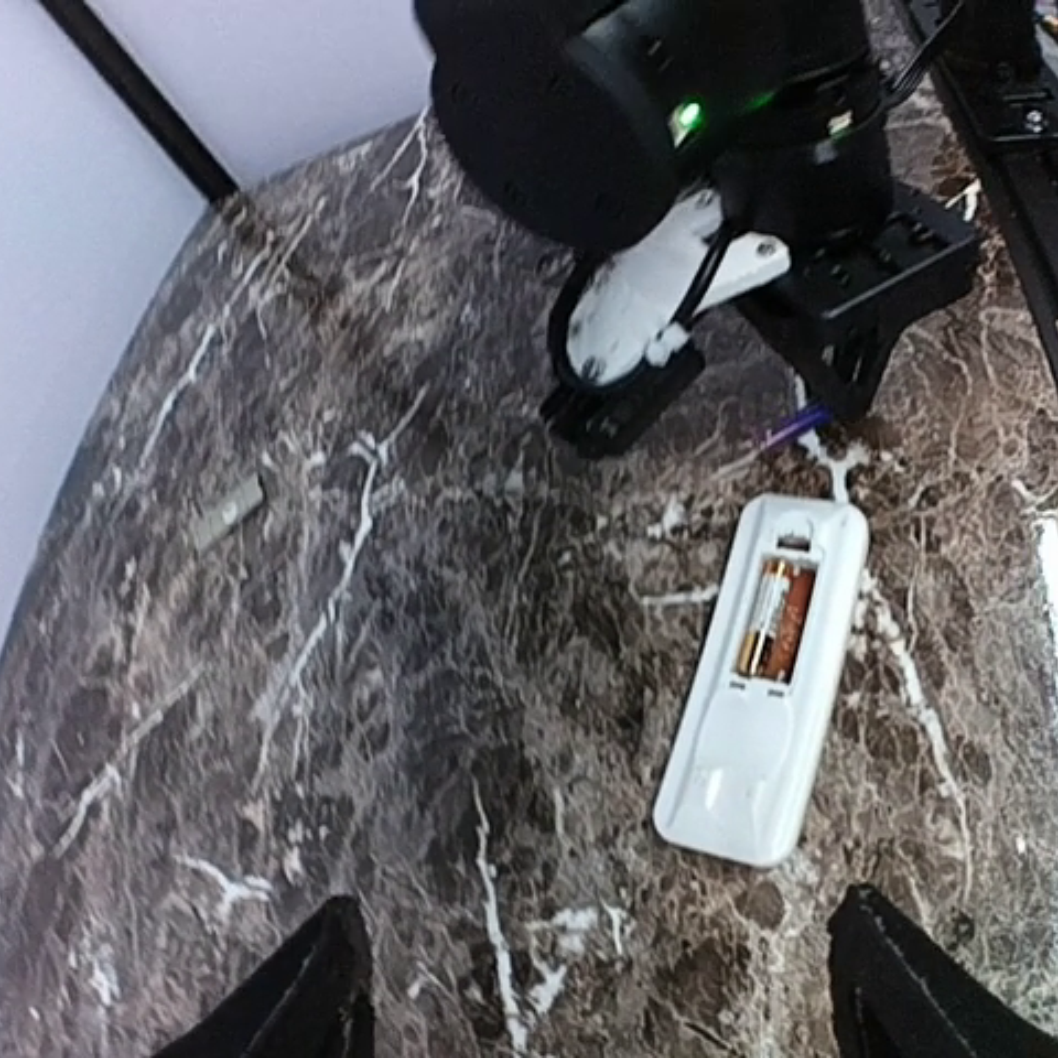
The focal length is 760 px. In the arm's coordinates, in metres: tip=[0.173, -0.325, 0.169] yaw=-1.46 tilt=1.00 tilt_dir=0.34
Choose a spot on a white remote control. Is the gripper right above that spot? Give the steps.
White remote control: pixel (743, 765)
Where the gripper would land: (764, 929)
Gap right in the picture ≈ 0.000 m
Gap up in the picture ≈ 0.052 m
Picture right, in the arm's axes = (cos(yaw), sin(yaw)) = (cos(-1.46), sin(-1.46)) = (0.111, -0.994)
Picture up, in the arm's axes = (-sin(yaw), cos(yaw)) = (0.994, 0.111)
Move = gap right * picture right + gap up * picture up = 0.000 * (0.111, -0.994) + 0.052 * (0.994, 0.111) = (0.052, 0.006) m
Target = tip + move = (0.173, -0.325) + (0.052, 0.006) = (0.225, -0.319) m
Length of the move = sqrt(0.052^2 + 0.006^2) = 0.052 m
Lined up (within 0.02 m)? 0.052 >= 0.02, so no
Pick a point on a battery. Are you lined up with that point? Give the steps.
Battery: pixel (787, 583)
Where the gripper would land: (764, 929)
Gap right in the picture ≈ 0.021 m
Gap up in the picture ≈ 0.115 m
Picture right, in the arm's axes = (cos(yaw), sin(yaw)) = (cos(-1.46), sin(-1.46)) = (0.111, -0.994)
Picture up, in the arm's axes = (-sin(yaw), cos(yaw)) = (0.994, 0.111)
Move = gap right * picture right + gap up * picture up = 0.021 * (0.111, -0.994) + 0.115 * (0.994, 0.111) = (0.117, -0.008) m
Target = tip + move = (0.173, -0.325) + (0.117, -0.008) = (0.290, -0.333) m
Length of the move = sqrt(0.117^2 + (-0.008)^2) = 0.117 m
Lined up (within 0.02 m)? 0.117 >= 0.02, so no
